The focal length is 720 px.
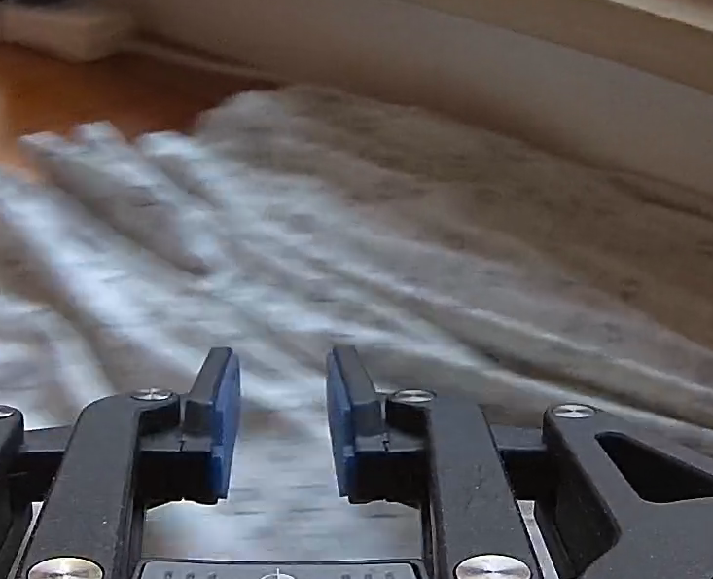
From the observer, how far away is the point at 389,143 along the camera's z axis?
0.358 m

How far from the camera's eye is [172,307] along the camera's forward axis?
0.232 metres

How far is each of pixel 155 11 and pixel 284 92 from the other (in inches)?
7.00

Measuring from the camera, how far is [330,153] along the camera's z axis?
343 millimetres

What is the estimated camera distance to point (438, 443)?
0.282 feet

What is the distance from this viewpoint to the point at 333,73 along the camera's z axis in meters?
0.438

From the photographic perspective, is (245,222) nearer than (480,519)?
No

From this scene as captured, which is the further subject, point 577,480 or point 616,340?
point 616,340

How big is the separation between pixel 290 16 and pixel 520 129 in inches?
6.53

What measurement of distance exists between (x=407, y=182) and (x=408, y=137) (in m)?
0.044

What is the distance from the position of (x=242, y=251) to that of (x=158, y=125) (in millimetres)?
166

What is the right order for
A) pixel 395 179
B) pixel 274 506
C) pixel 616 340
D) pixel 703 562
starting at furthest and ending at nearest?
pixel 395 179
pixel 616 340
pixel 274 506
pixel 703 562

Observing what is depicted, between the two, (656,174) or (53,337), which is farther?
(656,174)

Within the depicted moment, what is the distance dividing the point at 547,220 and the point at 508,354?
10.7 cm

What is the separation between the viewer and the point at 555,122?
0.373 metres

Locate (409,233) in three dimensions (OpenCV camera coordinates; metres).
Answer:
(0.022, -0.023, 0.297)

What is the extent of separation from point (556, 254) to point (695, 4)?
158 millimetres

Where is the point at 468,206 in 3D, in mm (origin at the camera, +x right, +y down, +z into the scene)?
(50, -36, 315)

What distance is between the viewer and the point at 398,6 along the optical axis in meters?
0.392

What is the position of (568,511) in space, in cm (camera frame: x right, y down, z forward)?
(2.5, 2.7, 8.1)

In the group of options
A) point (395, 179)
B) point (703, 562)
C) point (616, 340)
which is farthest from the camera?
point (395, 179)

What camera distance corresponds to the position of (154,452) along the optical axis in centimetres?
8.8

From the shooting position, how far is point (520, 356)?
22.9 centimetres
